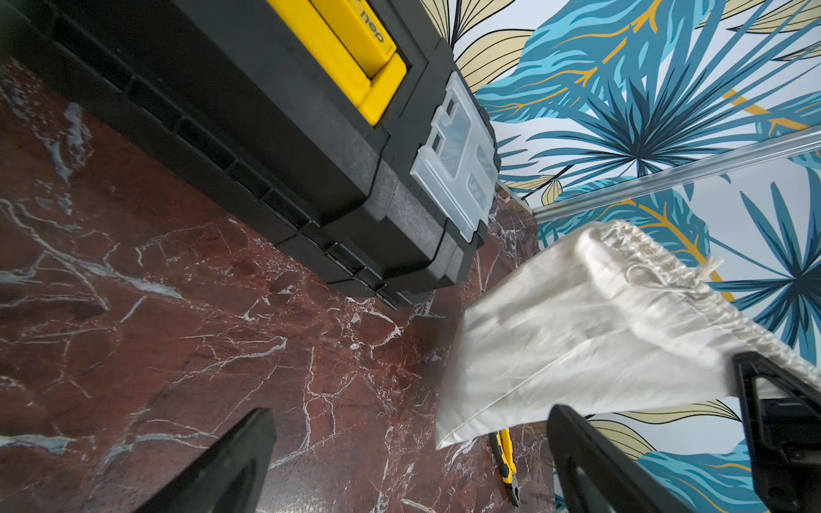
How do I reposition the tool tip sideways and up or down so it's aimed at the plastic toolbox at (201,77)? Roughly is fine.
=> 4 in to the left, then 4 in up
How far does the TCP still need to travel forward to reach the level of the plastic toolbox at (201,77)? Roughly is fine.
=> 4 in
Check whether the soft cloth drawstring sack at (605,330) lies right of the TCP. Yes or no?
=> yes
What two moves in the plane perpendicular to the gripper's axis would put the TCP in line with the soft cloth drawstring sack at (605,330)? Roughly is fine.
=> 7 in to the right, then 3 in down
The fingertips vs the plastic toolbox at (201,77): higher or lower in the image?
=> lower
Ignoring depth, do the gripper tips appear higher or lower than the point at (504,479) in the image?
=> higher
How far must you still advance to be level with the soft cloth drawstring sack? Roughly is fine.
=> 5 in
